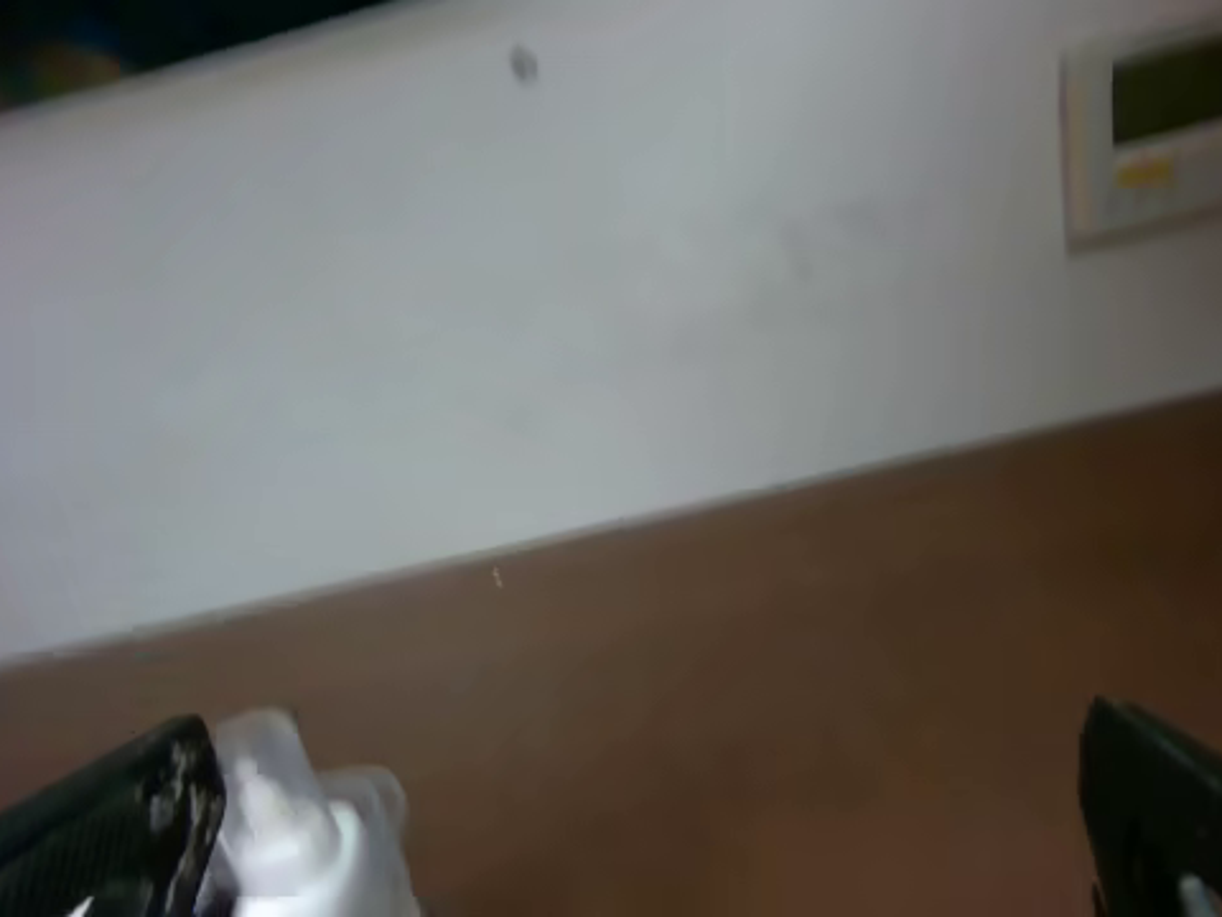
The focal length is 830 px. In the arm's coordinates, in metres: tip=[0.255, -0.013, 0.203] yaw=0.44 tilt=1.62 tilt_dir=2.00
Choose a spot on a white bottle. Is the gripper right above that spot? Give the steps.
White bottle: pixel (309, 844)
Spot straight below the gripper: below the image
Offset right in the image ≈ -0.114 m
Offset up in the image ≈ 0.102 m
Image right, in the arm's axes = (cos(yaw), sin(yaw)) = (cos(0.44), sin(0.44)) = (0.905, 0.426)
Image up, in the arm's axes = (-sin(yaw), cos(yaw)) = (-0.426, 0.905)
Move = offset right × image right + offset up × image up = -0.114 × (0.905, 0.426) + 0.102 × (-0.426, 0.905) = (-0.147, 0.044) m
Goal = tip + move = (0.255, -0.013) + (-0.147, 0.044) = (0.108, 0.031) m
Length of the move = √((-0.147)² + 0.044²) = 0.153 m
Lined up (within 0.02 m)? 0.153 ≥ 0.02, so no
